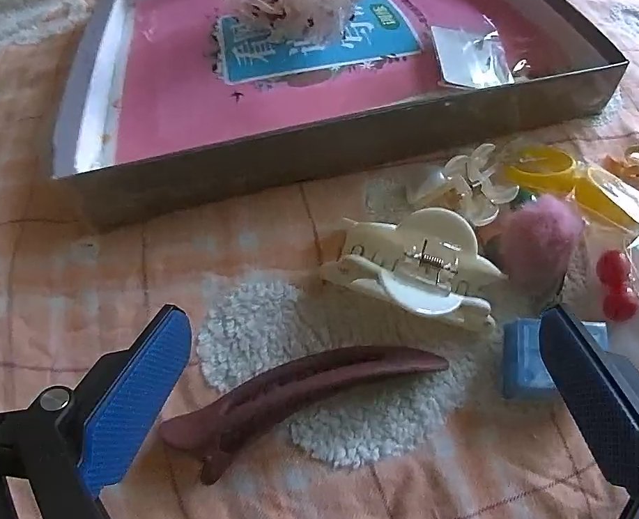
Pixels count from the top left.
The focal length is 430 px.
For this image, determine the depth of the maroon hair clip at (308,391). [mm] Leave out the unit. 142
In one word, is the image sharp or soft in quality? Soft
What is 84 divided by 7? It is 12.
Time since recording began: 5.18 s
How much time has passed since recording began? 5.18 seconds have passed since recording began.
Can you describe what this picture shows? A gripper with blue pads is held over a patterned cloth with hair clips, small accessories and a shallow pink-lined box on it.
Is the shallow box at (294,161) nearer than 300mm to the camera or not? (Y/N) Y
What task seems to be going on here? The gripper seems to be about to pick up a hair clip.
